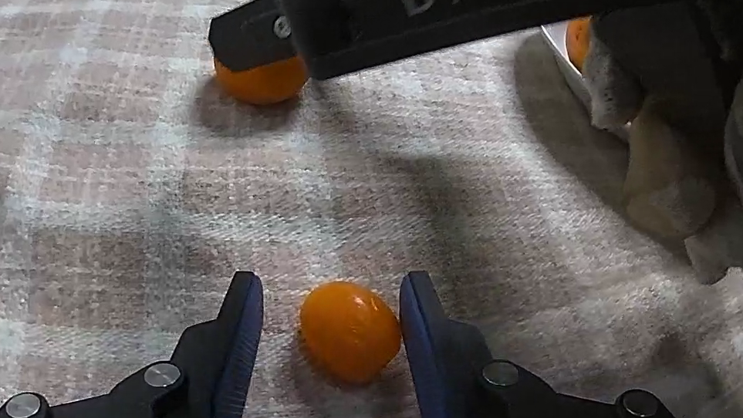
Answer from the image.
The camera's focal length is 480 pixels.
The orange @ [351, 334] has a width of 1.1 inches.
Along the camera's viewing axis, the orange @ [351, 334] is 4.5 inches out.
